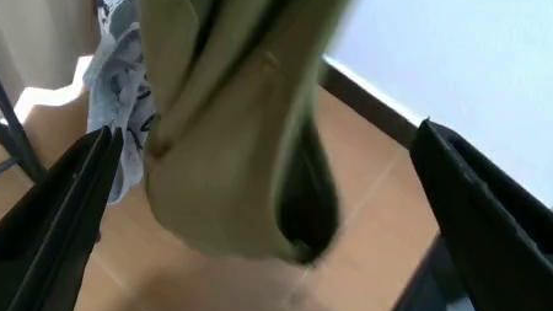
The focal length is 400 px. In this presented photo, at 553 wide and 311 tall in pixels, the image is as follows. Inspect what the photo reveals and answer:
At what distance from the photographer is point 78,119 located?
98.4 cm

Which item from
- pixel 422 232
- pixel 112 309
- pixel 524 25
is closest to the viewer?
pixel 112 309

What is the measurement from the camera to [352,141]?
1.227m

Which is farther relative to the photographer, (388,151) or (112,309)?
(388,151)

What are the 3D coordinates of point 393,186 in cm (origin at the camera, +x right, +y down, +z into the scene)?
(32.3, 8.5, 115.9)

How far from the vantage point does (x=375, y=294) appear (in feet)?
3.152

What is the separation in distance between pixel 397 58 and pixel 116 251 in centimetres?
89.8

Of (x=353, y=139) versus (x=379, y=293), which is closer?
(x=379, y=293)

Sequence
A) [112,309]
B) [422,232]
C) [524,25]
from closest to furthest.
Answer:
[112,309] → [524,25] → [422,232]

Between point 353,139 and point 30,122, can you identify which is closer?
point 30,122

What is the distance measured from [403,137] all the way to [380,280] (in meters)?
0.475

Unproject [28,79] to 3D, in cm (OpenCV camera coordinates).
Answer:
(-59.9, -18.5, 91.6)

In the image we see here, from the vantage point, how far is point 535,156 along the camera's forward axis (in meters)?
1.100

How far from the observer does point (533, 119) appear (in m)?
1.042

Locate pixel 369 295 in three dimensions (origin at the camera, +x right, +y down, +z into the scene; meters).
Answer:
(0.212, 0.324, 0.955)

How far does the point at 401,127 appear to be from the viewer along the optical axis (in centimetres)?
125.8

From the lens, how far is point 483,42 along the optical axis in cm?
100.0

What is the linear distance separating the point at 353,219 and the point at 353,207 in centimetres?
3.8

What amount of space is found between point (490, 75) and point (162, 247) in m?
0.887

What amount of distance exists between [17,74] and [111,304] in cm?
57.0

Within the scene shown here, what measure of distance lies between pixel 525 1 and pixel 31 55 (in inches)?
42.93

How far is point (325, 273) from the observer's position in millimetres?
955

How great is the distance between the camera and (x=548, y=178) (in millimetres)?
1116
